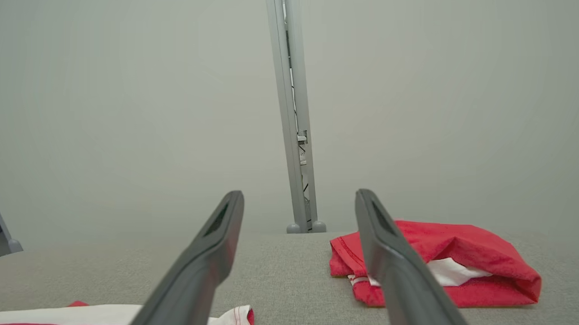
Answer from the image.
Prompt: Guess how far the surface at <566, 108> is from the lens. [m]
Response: 0.598 metres

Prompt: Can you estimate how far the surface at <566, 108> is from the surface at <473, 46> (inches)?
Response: 10.4 inches

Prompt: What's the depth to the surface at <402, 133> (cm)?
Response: 67.0 centimetres

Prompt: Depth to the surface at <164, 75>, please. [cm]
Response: 67.8 centimetres

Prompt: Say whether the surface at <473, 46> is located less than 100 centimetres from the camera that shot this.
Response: Yes

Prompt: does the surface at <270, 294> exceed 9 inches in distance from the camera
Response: Yes

